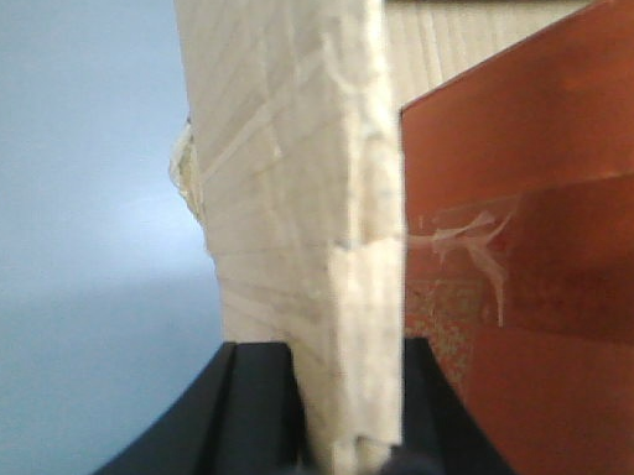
Next: depth of pixel (544,445) minus depth of pixel (322,212). Round it. Use a full sentence. The depth gap between pixel (322,212) and the farther pixel (544,445) is 7 centimeters.
Between pixel (201,201) and pixel (544,445), what's the distance? Round it. Use a full sentence. A straight line from pixel (201,201) to pixel (544,445) would be 15 centimeters long.
Between pixel (185,421) and pixel (612,267), what's the distance? Round it. Use a full sentence. The distance from pixel (185,421) to pixel (612,267) is 11 centimeters.
I want the one farther from the camera, pixel (490,187) or pixel (185,421). Use a full sentence. Of pixel (490,187) and pixel (185,421), the more remote from the camera is pixel (490,187).
Find the depth of pixel (612,267). Round it. Use a full sentence. From where the picture was taken, pixel (612,267) is about 14 centimeters away.
What's the distance from my viewpoint to pixel (201,201)? Round it. Use a full sentence. Along the camera's viewing axis, pixel (201,201) is 24 centimeters out.
What's the z-distance of pixel (303,241) from the camera? Round it. Use a full sentence. The distance from the camera to pixel (303,241) is 11 centimeters.
How much distance lies between pixel (490,187) and pixel (322,212), point to point? Round it. Use a full sentence. The distance separating pixel (490,187) and pixel (322,212) is roughly 12 centimeters.
